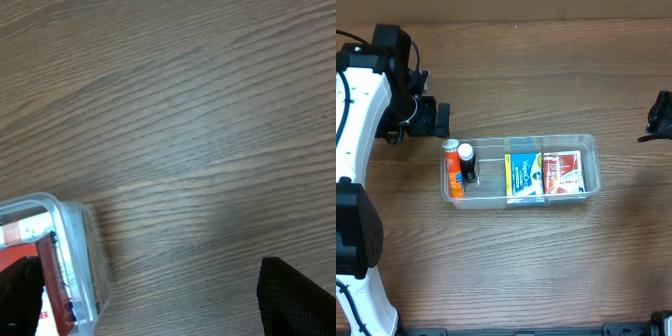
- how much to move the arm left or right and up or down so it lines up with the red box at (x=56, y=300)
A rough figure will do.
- Left 0.07 metres / down 0.16 metres.
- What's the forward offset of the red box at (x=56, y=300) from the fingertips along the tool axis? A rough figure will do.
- ~0.13 metres.
